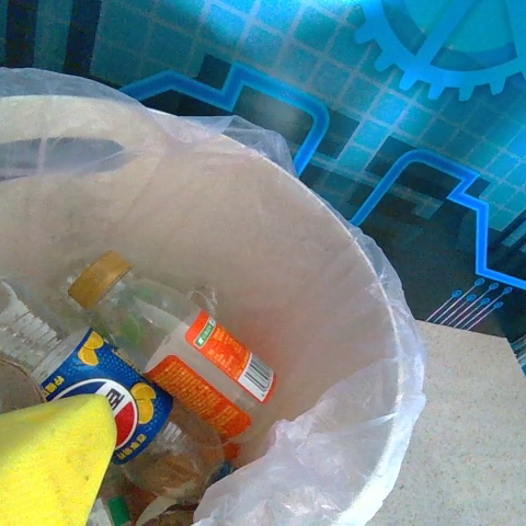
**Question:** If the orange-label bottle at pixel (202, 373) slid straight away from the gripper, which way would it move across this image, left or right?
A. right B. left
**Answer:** B

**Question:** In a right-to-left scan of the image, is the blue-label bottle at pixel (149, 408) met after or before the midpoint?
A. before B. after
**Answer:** B

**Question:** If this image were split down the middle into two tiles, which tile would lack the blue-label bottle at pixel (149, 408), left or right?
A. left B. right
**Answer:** B

